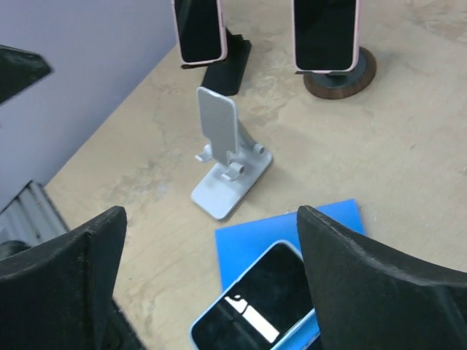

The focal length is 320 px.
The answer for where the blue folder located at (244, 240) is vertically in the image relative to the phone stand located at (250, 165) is down.
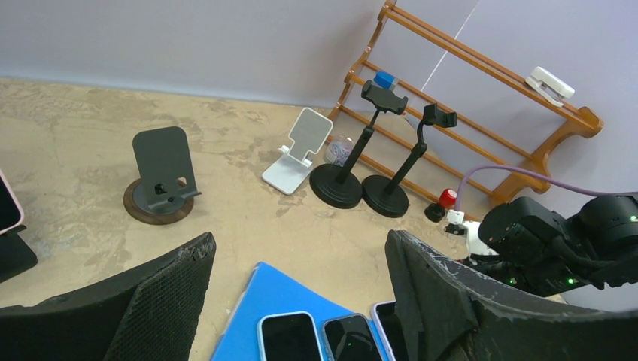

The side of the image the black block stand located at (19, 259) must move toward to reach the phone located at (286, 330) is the right.
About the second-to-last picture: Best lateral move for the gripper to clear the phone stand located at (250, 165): left.
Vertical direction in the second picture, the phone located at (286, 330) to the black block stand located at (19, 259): up.
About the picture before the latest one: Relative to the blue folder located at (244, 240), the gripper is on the left.
